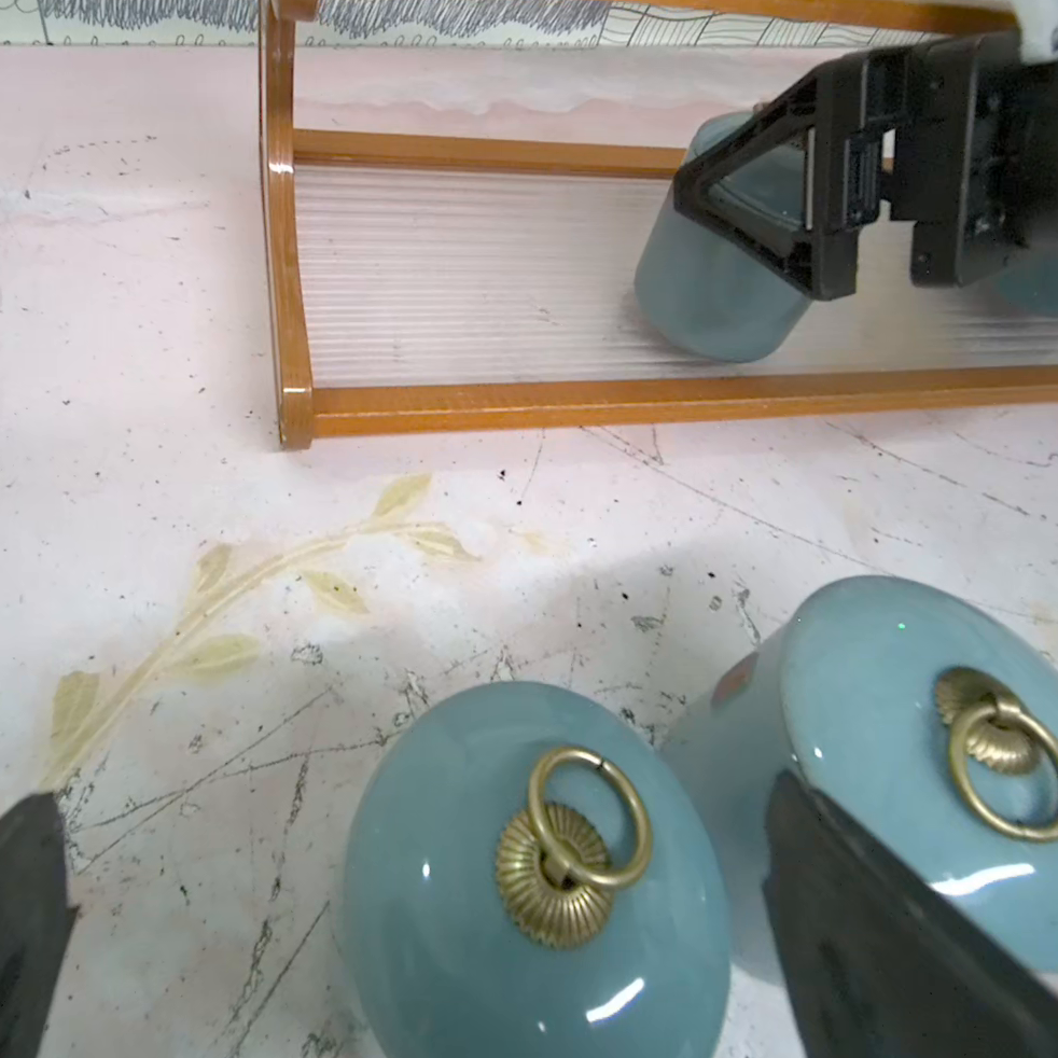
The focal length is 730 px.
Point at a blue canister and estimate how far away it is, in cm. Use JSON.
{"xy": [532, 930], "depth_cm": 12.4}
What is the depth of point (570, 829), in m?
0.134
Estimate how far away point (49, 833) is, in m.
0.090
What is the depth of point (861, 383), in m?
0.330
